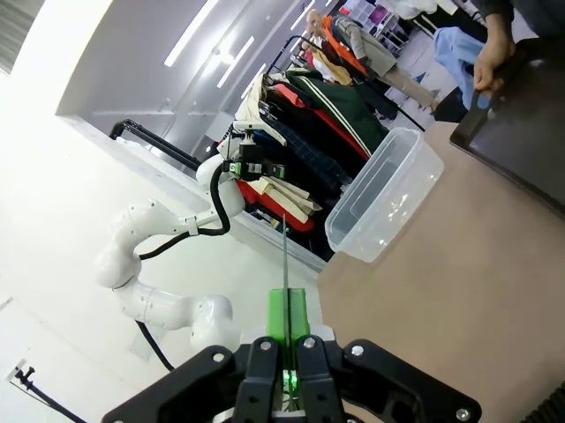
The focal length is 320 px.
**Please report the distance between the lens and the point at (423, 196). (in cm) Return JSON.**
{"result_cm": 65.3}

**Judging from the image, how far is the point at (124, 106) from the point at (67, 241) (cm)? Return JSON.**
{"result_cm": 138.6}

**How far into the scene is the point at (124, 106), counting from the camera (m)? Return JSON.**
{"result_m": 2.604}

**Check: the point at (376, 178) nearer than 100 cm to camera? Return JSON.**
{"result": true}

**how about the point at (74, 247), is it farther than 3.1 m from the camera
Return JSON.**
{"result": false}

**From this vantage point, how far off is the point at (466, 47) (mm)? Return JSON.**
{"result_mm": 1285}

